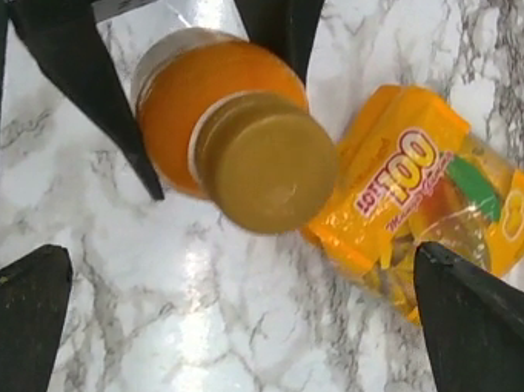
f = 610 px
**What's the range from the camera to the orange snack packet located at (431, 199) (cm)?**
Measured from the camera, the orange snack packet located at (431, 199) is 40.8 cm away.

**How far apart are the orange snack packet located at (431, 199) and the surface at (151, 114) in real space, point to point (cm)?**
The actual distance between the orange snack packet located at (431, 199) and the surface at (151, 114) is close to 24.9 cm.

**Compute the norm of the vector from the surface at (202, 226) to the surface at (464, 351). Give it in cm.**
The surface at (202, 226) and the surface at (464, 351) are 34.4 cm apart.

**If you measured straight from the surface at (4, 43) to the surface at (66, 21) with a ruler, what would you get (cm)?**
Between the surface at (4, 43) and the surface at (66, 21), the distance is 28.3 cm.

